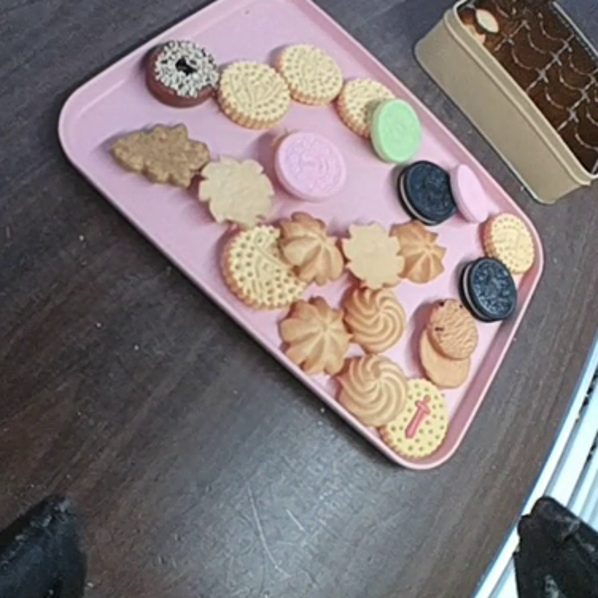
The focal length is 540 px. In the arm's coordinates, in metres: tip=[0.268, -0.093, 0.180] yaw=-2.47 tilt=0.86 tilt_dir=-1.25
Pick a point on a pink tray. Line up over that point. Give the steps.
Pink tray: at (261, 18)
Where the gripper would land: (168, 481)
Offset right in the image: about 0.035 m
Offset up in the image: about 0.307 m
Image right, in the arm's axes = (cos(yaw), sin(yaw)) = (cos(-2.47), sin(-2.47)) = (-0.783, -0.622)
Image up, in the arm's axes = (-sin(yaw), cos(yaw)) = (0.622, -0.783)
Move = offset right * image right + offset up * image up = 0.035 * (-0.783, -0.622) + 0.307 * (0.622, -0.783) = (0.164, -0.262) m
Goal = tip + move = (0.268, -0.093) + (0.164, -0.262) = (0.432, -0.355) m
Length of the move = sqrt(0.164^2 + (-0.262)^2) = 0.309 m
Lined up already (within 0.02 m)? 0.309 >= 0.02, so no
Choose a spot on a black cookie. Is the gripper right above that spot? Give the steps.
Black cookie: at (425, 182)
Where the gripper would land: (168, 481)
Offset right in the image: about 0.156 m
Offset up in the image: about 0.193 m
Image right, in the arm's axes = (cos(yaw), sin(yaw)) = (cos(-2.47), sin(-2.47)) = (-0.783, -0.622)
Image up, in the arm's axes = (-sin(yaw), cos(yaw)) = (0.622, -0.783)
Move = offset right * image right + offset up * image up = 0.156 * (-0.783, -0.622) + 0.193 * (0.622, -0.783) = (-0.002, -0.248) m
Goal = tip + move = (0.268, -0.093) + (-0.002, -0.248) = (0.266, -0.341) m
Length of the move = sqrt((-0.002)^2 + (-0.248)^2) = 0.248 m
Lined up (within 0.02 m)? 0.248 >= 0.02, so no
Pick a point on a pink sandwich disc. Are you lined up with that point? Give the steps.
Pink sandwich disc: at (307, 161)
Where the gripper would land: (168, 481)
Offset right in the image: about 0.064 m
Offset up in the image: about 0.180 m
Image right, in the arm's axes = (cos(yaw), sin(yaw)) = (cos(-2.47), sin(-2.47)) = (-0.783, -0.622)
Image up, in the arm's axes = (-sin(yaw), cos(yaw)) = (0.622, -0.783)
Move = offset right * image right + offset up * image up = 0.064 * (-0.783, -0.622) + 0.180 * (0.622, -0.783) = (0.062, -0.181) m
Goal = tip + move = (0.268, -0.093) + (0.062, -0.181) = (0.330, -0.274) m
Length of the move = sqrt(0.062^2 + (-0.181)^2) = 0.191 m
Lined up (within 0.02 m)? 0.191 >= 0.02, so no
